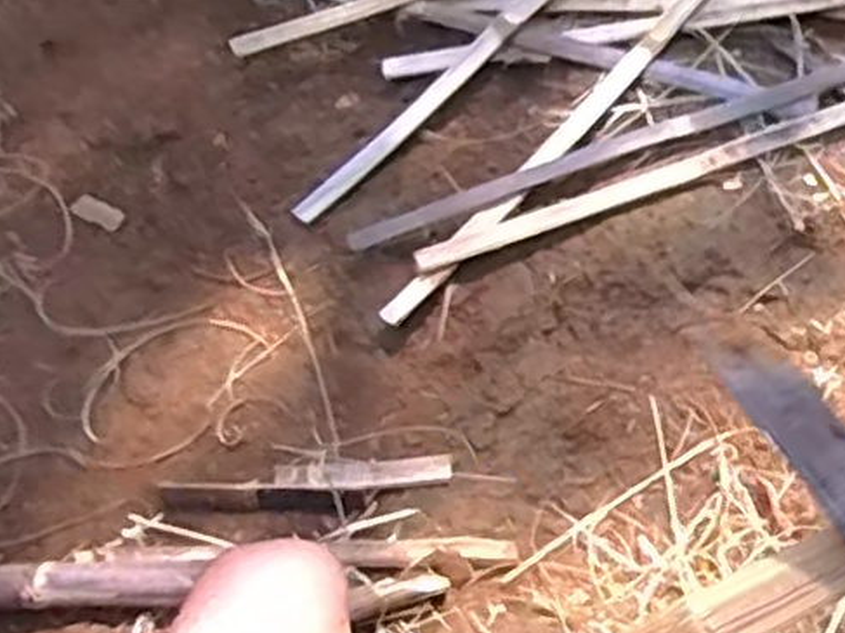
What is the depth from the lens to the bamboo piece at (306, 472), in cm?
104.0
